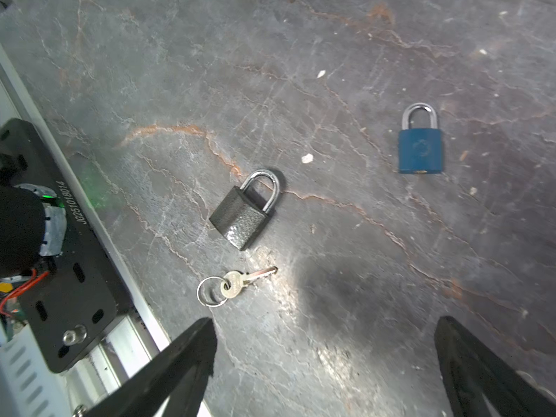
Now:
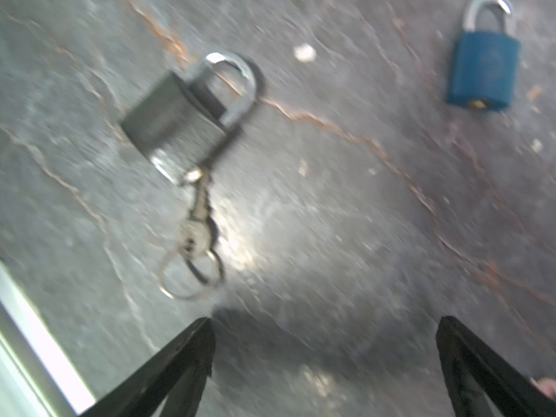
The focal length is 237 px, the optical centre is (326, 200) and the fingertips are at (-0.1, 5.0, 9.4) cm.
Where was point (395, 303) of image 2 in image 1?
[386, 315]
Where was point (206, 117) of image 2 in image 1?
[254, 209]
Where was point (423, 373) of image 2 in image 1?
[415, 369]
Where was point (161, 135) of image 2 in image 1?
[230, 222]
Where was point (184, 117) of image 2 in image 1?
[241, 210]
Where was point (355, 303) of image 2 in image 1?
[358, 318]
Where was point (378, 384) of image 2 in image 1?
[382, 378]
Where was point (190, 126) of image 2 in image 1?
[245, 215]
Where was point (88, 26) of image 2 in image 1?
[190, 166]
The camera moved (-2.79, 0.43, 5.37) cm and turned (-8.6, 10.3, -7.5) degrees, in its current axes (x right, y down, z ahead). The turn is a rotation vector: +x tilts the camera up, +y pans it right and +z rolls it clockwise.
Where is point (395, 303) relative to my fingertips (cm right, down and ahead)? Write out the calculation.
In image 1: (386, 315)
Lens distortion: small
Corrected for the turn = (386, 315) rotated by (8.6, -10.3, 7.5) degrees = (328, 275)
Disparity in x = 328 - 395 = -67 px
Pixels from centre = 328 - 326 = 2 px
Depth = (focal length · move right - pixels from centre · move ahead) / disparity = (237 · (-2.79) - 2 · 5.37) / (-67) = (-661.23 - 10.74) / (-67) = -671.97 / (-67) = 10.0 cm
Right of the camera ≈ 2.9 cm
Down from the camera ≈ 4.1 cm
Offset = (right, down, depth) - fingertips = (2.9, 4.1, 10.0) - (-0.1, 5.0, 9.4) = (3.0, -0.9, 0.6) cm
Between the fingers? maybe
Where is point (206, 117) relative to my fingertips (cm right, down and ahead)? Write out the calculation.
In image 1: (254, 209)
Lens distortion: small, but non-square pixels can throw off triangulation
Depth ≈ 8.9 cm
Right of the camera ≈ -4.5 cm
Down from the camera ≈ -2.9 cm
Offset = (right, down, depth) - fingertips = (-4.5, -2.9, 8.9) - (-0.1, 5.0, 9.4) = (-4.4, -7.9, -0.5) cm
Between the fingers? no
